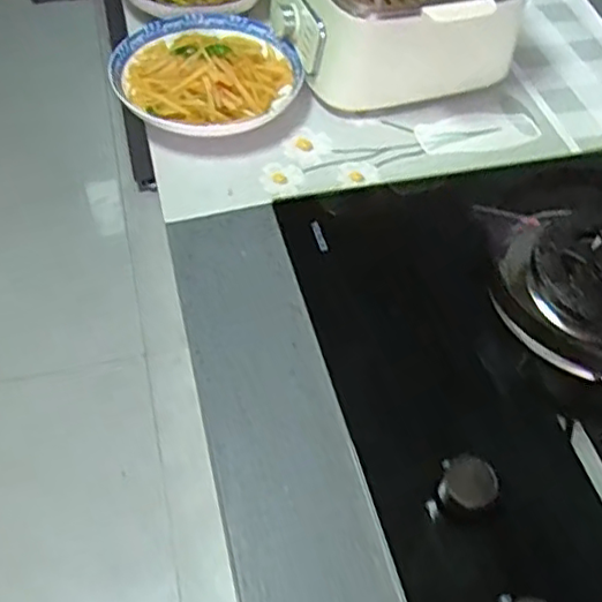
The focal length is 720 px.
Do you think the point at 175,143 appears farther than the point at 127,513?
No

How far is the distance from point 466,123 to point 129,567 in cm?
96.7

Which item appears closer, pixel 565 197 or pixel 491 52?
pixel 565 197

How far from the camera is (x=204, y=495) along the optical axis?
134.7 centimetres

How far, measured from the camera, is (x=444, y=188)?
0.72 metres

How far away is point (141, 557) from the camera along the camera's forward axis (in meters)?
1.29

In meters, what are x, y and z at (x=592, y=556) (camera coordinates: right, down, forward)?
(0.220, 0.193, 0.548)

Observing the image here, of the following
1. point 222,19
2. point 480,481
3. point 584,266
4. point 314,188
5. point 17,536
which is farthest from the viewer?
point 17,536

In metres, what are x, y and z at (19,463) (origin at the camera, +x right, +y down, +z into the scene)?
(-0.523, 0.300, 1.334)

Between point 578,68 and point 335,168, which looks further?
point 578,68

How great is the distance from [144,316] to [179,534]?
556 mm

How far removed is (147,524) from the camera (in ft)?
4.33

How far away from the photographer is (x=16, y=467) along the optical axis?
1.33 meters

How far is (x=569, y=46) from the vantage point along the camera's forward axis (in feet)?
2.96

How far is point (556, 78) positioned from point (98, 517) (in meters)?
1.05

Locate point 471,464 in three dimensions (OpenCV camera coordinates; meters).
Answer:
(0.118, 0.113, 0.502)

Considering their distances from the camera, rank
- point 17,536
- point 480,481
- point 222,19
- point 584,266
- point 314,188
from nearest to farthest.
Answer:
point 480,481
point 584,266
point 314,188
point 222,19
point 17,536

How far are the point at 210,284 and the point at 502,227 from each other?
25.8cm

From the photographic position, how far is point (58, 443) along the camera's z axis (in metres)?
1.36

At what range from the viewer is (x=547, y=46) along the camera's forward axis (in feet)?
2.93

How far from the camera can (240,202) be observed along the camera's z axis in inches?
28.01

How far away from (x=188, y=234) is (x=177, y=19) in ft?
1.03

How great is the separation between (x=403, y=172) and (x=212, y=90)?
0.21 metres
